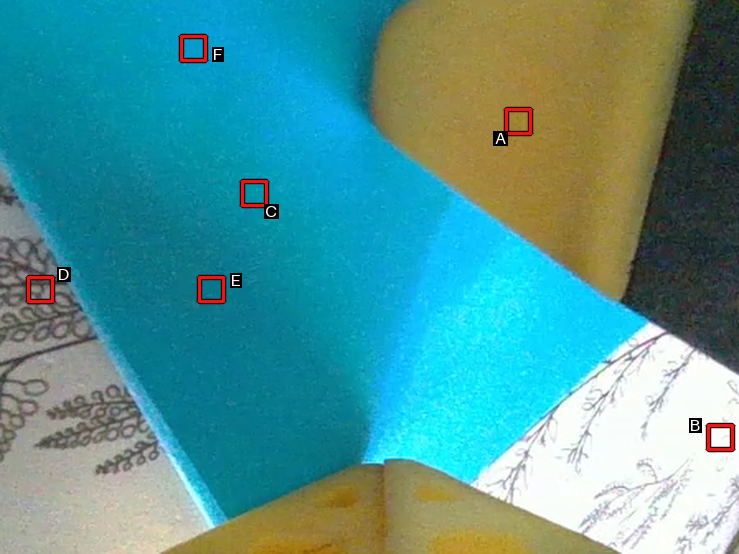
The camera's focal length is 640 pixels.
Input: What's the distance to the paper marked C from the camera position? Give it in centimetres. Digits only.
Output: 7.7
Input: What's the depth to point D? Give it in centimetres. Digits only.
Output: 6.6
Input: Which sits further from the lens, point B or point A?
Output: point B
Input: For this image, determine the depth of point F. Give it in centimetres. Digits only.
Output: 6.7
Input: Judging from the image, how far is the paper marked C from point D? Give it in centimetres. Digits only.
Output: 2.5
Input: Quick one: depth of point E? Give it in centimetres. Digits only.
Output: 7.7
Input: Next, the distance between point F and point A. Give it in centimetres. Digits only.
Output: 3.5
